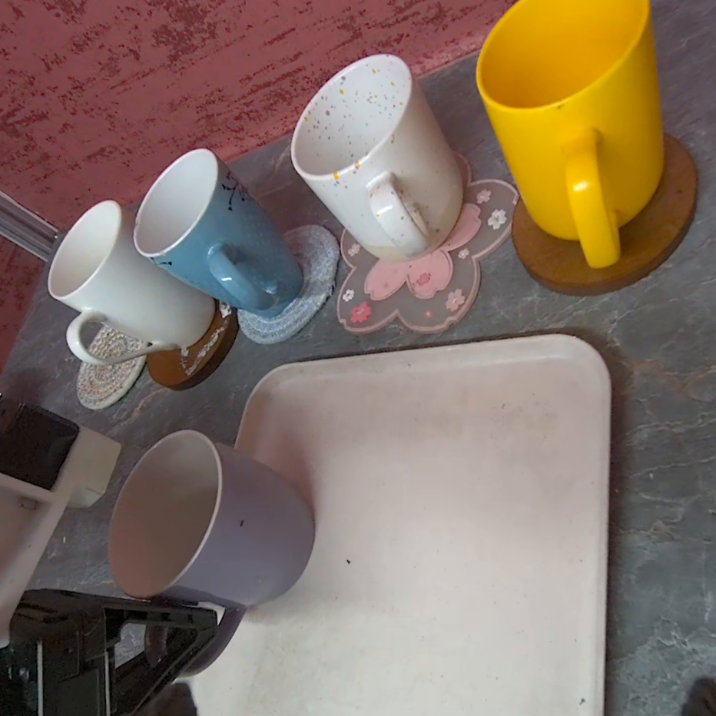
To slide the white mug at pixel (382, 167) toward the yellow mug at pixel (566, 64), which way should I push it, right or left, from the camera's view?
Right.
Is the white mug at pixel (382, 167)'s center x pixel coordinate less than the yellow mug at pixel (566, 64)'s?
Yes.
